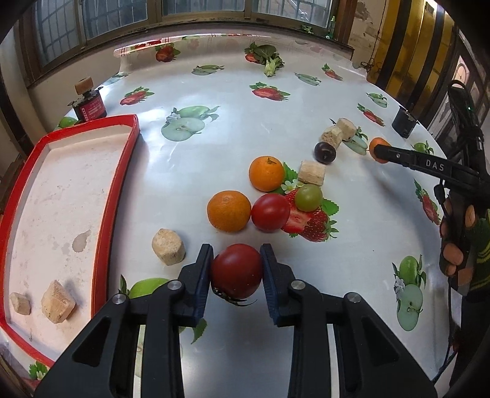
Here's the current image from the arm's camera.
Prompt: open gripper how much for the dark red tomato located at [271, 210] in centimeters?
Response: Around 3.1 centimetres across.

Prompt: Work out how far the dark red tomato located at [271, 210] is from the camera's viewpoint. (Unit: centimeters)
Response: 14.4 centimetres, roughly.

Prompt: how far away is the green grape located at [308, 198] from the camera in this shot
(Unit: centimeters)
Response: Around 16.3 centimetres.

